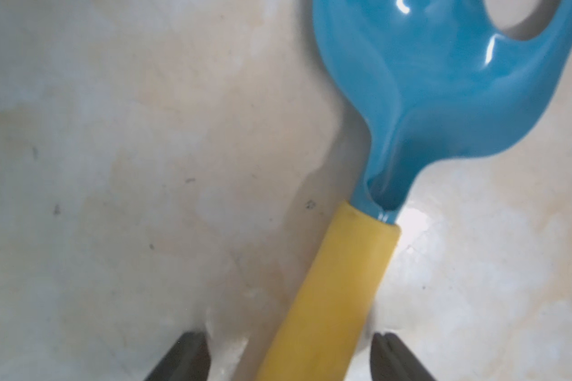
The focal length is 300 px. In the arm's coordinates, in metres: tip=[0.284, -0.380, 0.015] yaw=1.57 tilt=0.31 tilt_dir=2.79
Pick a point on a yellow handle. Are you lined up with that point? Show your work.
Yellow handle: at (303, 369)
Where the gripper would land: (277, 336)
Gap right in the image ≈ 0.005 m
Gap up in the image ≈ 0.004 m
Image right, in the arm's axes = (cos(yaw), sin(yaw)) = (cos(1.57), sin(1.57)) = (0.001, 1.000)
Image up, in the arm's axes = (-sin(yaw), cos(yaw)) = (-1.000, 0.001)
Move = gap right × image right + gap up × image up = 0.005 × (0.001, 1.000) + 0.004 × (-1.000, 0.001) = (-0.004, 0.005) m
Goal = tip + move = (0.284, -0.380) + (-0.004, 0.005) = (0.280, -0.375) m
Length of the move = √((-0.004)² + 0.005²) = 0.006 m
Lined up (within 0.02 m)? 0.006 < 0.02, so yes
